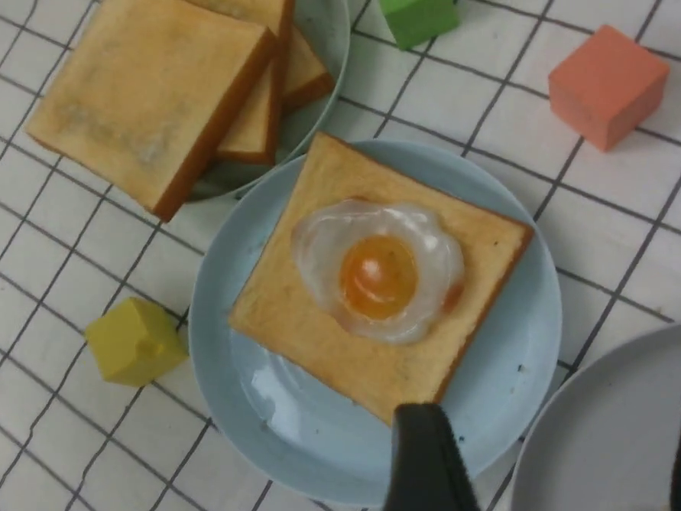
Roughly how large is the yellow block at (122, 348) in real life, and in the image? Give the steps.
Actual size ≈ 4.5 cm
Opposite edges: (97, 363), (170, 323)
Size in pixels = √((170 - 97)² + (363 - 323)²) = 83 px
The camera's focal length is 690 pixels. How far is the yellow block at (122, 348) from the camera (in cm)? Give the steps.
Depth = focal length · actual size / size in pixels = 690 · 4.5 / 83 = 37.4 cm
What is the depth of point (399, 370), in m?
0.33
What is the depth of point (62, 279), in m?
0.45
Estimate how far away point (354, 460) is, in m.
0.34
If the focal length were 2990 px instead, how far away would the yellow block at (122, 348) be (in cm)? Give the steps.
Depth = focal length · actual size / size in pixels = 2990 · 4.5 / 83 = 162.1 cm
